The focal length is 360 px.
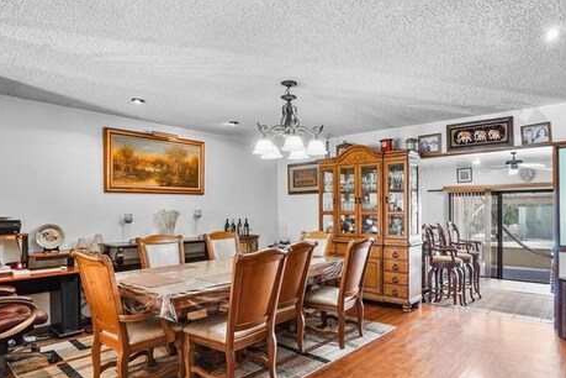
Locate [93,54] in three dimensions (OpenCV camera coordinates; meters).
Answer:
(-1.36, -0.96, 2.87)

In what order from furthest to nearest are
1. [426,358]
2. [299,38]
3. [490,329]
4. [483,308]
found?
[483,308] > [490,329] > [426,358] > [299,38]

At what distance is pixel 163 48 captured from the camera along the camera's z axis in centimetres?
271

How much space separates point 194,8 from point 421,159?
3615 millimetres

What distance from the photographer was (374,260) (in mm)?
4644

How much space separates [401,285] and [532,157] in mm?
3458

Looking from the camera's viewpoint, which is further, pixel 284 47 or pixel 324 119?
pixel 324 119

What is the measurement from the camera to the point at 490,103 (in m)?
3.71

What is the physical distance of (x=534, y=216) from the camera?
6.77m

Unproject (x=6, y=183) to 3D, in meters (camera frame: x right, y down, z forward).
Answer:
(-2.72, -0.04, 3.96)

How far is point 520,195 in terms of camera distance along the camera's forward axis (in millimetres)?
6776

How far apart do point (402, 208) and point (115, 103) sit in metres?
3.51

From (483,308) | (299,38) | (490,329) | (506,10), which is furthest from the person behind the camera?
(483,308)

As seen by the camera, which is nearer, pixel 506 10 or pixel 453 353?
pixel 506 10

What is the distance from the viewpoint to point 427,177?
7.55 meters

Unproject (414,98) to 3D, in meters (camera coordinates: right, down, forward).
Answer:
(1.36, -0.92, 3.62)

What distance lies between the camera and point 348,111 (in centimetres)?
422

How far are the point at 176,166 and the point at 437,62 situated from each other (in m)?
3.65

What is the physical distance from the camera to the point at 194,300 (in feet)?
7.96

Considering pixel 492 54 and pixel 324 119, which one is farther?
pixel 324 119

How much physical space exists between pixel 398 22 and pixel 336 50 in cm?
52

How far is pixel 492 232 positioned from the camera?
268 inches

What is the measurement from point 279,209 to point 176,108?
2.81 metres
